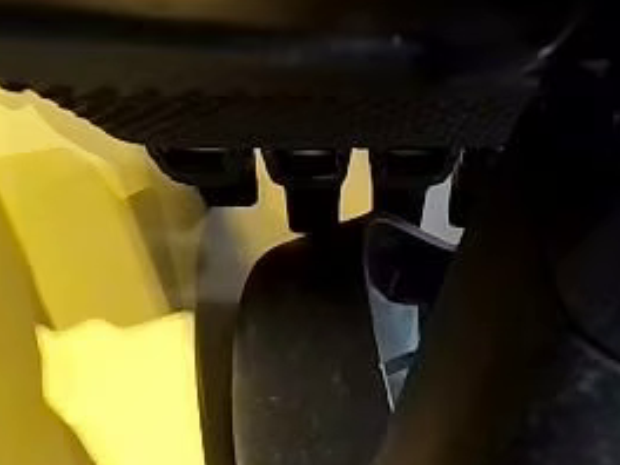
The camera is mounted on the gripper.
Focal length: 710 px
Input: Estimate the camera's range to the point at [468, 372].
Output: 0.064 m
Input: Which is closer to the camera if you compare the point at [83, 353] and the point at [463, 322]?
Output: the point at [463, 322]
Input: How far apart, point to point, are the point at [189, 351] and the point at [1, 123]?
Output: 0.064 m
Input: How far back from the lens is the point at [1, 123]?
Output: 0.148 m
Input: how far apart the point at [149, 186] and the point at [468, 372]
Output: 0.127 m
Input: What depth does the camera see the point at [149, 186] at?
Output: 0.177 m
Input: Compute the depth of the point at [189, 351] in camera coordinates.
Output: 0.172 m
